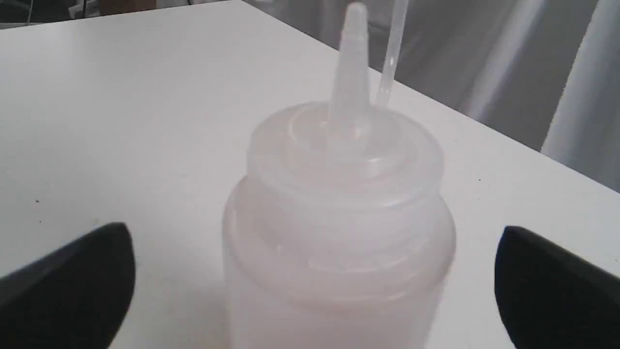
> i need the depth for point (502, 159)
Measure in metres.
0.444
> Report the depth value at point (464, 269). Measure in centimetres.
31.1
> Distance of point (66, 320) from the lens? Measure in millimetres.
83
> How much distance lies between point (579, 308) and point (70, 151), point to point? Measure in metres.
0.394
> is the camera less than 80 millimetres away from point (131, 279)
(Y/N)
N.
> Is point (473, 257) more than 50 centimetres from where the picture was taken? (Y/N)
N.
